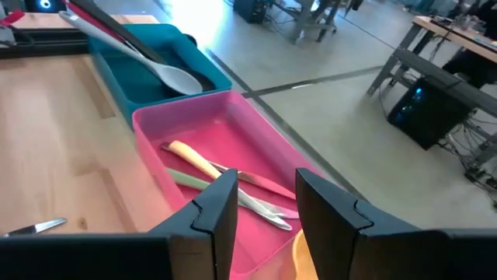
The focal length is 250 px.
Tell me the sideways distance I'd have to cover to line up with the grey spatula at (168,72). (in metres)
0.157 to the left
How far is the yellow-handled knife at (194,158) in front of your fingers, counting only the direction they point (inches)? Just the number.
9.7
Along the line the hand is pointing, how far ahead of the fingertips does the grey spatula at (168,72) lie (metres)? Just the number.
0.380
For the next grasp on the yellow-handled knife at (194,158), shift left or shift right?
left
